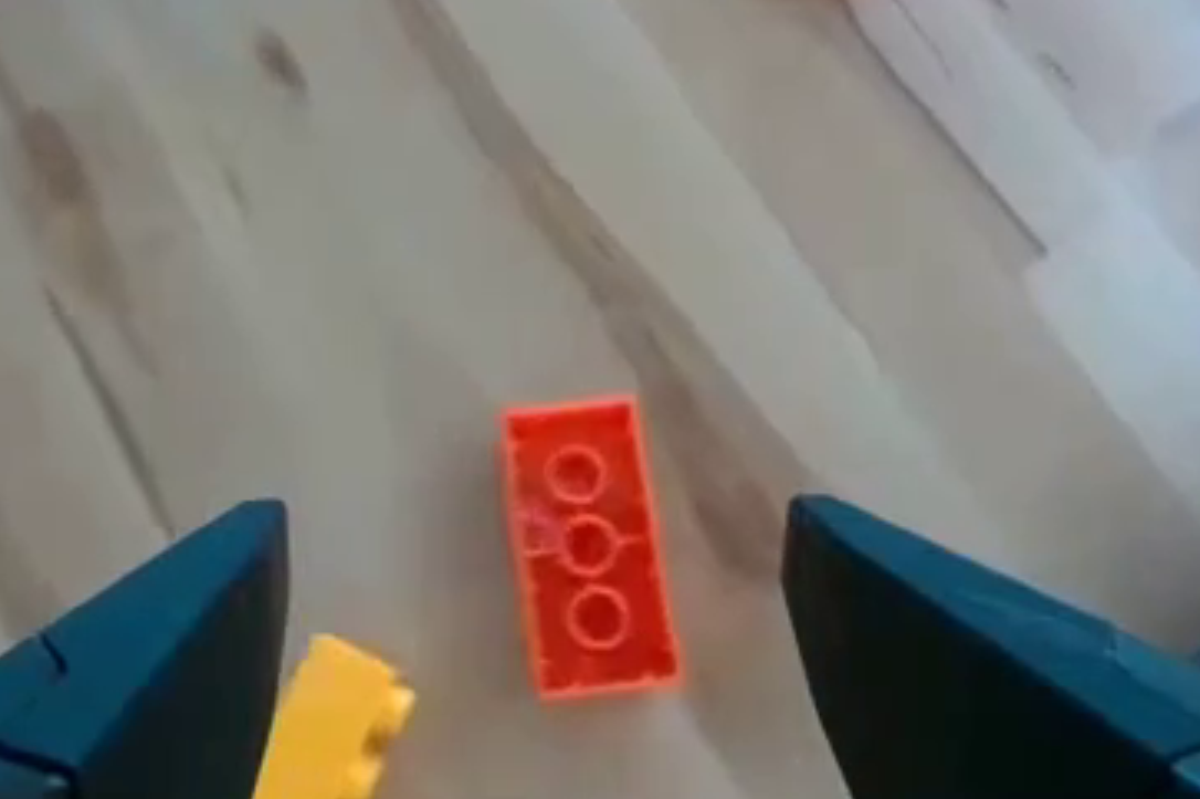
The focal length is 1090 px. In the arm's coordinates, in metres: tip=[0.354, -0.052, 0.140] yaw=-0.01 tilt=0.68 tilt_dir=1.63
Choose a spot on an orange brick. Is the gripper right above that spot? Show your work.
Orange brick: pixel (591, 545)
Where the gripper would land: (543, 648)
Error right in the image ≈ 0.011 m
Error up in the image ≈ 0.022 m
Image right, in the arm's axes = (cos(yaw), sin(yaw)) = (cos(-0.01), sin(-0.01)) = (1.000, -0.010)
Image up, in the arm's axes = (-sin(yaw), cos(yaw)) = (0.010, 1.000)
Move = error right * image right + error up * image up = 0.011 * (1.000, -0.010) + 0.022 * (0.010, 1.000) = (0.011, 0.022) m
Target = tip + move = (0.354, -0.052) + (0.011, 0.022) = (0.365, -0.030) m
Length of the move = sqrt(0.011^2 + 0.022^2) = 0.025 m
Lined up (within 0.02 m)? 0.025 >= 0.02, so no
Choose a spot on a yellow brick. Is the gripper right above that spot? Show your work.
Yellow brick: pixel (309, 794)
Where the gripper would land: (543, 648)
Error right in the image ≈ -0.048 m
Error up in the image ≈ -0.029 m
Image right, in the arm's axes = (cos(yaw), sin(yaw)) = (cos(-0.01), sin(-0.01)) = (1.000, -0.010)
Image up, in the arm's axes = (-sin(yaw), cos(yaw)) = (0.010, 1.000)
Move = error right * image right + error up * image up = -0.048 * (1.000, -0.010) + (-0.029) * (0.010, 1.000) = (-0.048, -0.029) m
Target = tip + move = (0.354, -0.052) + (-0.048, -0.029) = (0.306, -0.081) m
Length of the move = sqrt((-0.048)^2 + (-0.029)^2) = 0.056 m
Lined up (within 0.02 m)? 0.056 >= 0.02, so no
